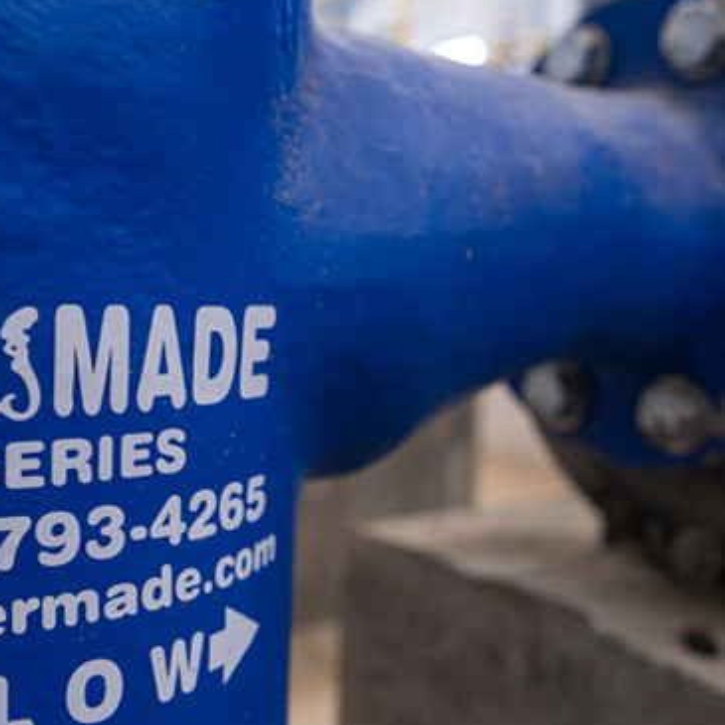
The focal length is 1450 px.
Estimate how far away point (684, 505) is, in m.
0.740
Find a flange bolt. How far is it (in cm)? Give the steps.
Location: (676, 416)
Edge pixels: (644, 390), (708, 439)
Apparent span = sqrt((708 - 644)^2 + (439 - 390)^2) = 81 px
Real span: about 3.8 cm
Distance = focal length * real span / apparent span = 1450 * 3.8 / 81 = 68.0 cm
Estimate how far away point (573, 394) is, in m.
0.735
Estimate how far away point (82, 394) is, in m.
0.408
